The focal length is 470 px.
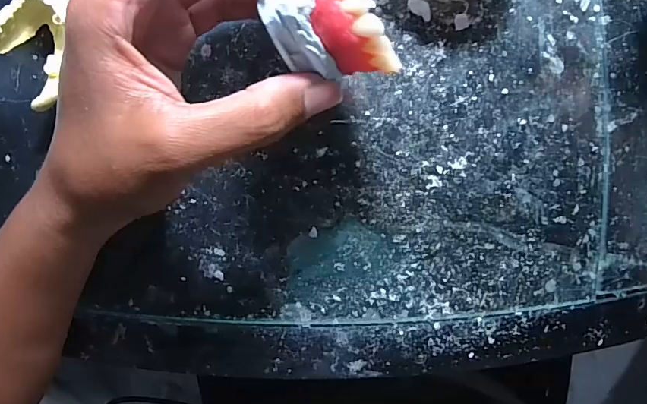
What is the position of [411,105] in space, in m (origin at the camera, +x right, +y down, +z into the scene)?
(0.042, -0.047, 0.221)

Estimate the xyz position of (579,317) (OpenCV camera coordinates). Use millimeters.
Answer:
(147, 71, 237)

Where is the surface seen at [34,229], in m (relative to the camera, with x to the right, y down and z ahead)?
(-0.115, 0.014, 0.160)

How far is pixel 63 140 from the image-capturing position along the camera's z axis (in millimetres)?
144

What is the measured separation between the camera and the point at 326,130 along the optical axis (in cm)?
22.1

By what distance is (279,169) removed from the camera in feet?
0.74

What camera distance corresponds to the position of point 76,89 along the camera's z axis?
13.5cm

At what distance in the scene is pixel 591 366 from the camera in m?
1.01

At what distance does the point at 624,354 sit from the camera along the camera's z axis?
1.01m

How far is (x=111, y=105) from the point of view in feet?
0.44

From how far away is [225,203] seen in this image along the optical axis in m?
0.23

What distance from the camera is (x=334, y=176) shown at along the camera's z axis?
0.737 ft
